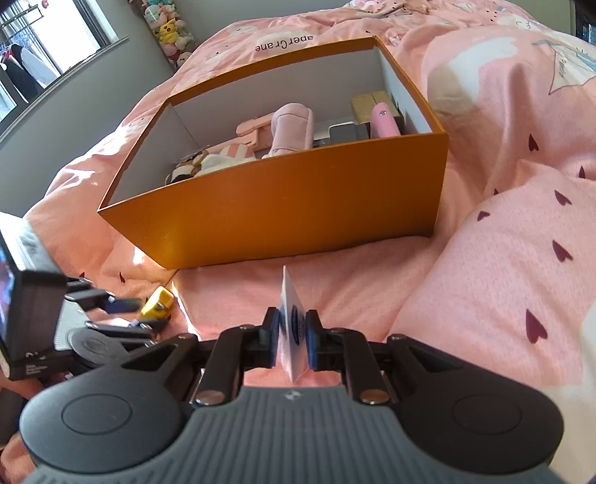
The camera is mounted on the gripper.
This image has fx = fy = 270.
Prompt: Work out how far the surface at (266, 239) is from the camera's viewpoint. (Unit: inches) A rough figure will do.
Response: 10 in.

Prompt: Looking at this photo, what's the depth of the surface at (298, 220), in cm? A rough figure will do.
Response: 22 cm.

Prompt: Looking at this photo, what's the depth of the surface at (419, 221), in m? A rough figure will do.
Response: 0.21 m.

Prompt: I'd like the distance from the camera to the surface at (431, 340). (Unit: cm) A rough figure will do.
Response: 13 cm.

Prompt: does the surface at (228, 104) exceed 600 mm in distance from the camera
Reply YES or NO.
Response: NO.

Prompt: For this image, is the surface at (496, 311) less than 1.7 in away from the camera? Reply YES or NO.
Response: NO.

